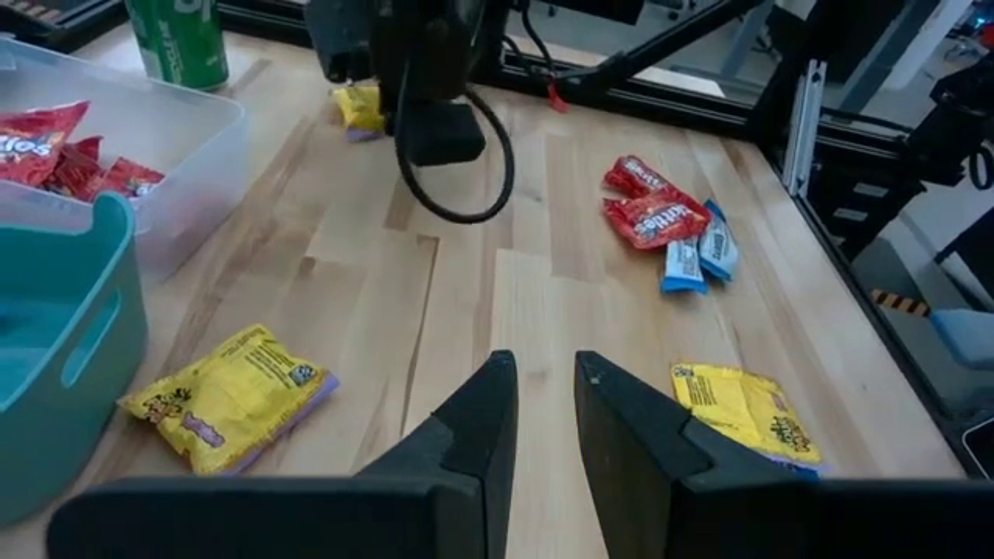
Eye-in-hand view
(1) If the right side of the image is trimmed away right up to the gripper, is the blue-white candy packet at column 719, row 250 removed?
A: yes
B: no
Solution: A
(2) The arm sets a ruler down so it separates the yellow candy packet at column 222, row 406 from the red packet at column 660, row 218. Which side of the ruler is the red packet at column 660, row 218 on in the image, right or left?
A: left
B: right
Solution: B
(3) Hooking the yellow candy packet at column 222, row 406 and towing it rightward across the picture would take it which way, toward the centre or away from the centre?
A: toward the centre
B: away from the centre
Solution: A
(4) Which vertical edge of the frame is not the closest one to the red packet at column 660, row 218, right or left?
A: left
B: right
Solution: A
